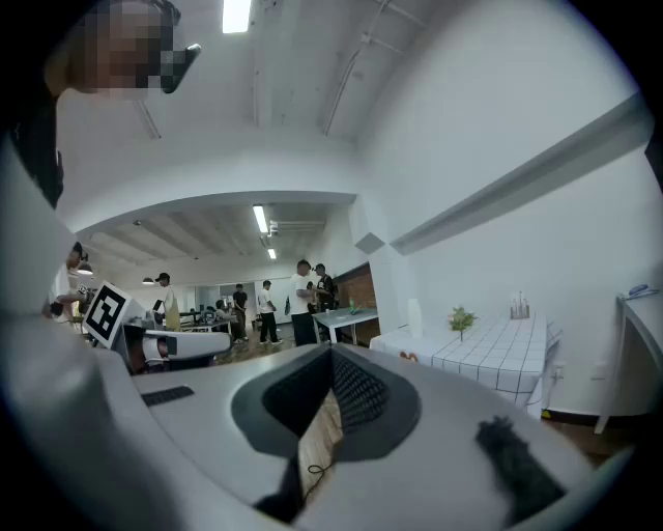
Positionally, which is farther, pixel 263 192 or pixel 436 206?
pixel 263 192

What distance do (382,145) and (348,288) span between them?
2448 millimetres

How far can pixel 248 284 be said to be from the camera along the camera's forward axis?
20.361 feet

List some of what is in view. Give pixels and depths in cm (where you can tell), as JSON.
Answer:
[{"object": "tall white vase", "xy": [415, 313], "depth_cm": 71.3}, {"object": "checked cloth", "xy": [497, 353]}]

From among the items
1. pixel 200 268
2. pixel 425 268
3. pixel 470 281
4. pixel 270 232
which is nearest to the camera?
pixel 470 281

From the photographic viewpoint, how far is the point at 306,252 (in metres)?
6.530

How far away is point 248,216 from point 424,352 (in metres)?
4.450

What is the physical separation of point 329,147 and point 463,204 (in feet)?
5.657

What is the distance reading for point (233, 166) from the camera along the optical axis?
1.358 metres

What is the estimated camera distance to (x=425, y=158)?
96.1cm

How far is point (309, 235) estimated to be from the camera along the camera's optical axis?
499.6 centimetres

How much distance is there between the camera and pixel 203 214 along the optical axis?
10.473 feet

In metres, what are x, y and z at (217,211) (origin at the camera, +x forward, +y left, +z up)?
(3.188, 2.833, 1.330)

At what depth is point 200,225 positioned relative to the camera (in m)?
3.642

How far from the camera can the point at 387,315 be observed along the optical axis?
1.601 metres

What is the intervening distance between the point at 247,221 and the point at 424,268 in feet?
14.310

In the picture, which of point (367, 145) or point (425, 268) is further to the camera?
point (367, 145)

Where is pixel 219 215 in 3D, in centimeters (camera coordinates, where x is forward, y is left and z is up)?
(338.3, 291.9, 128.9)
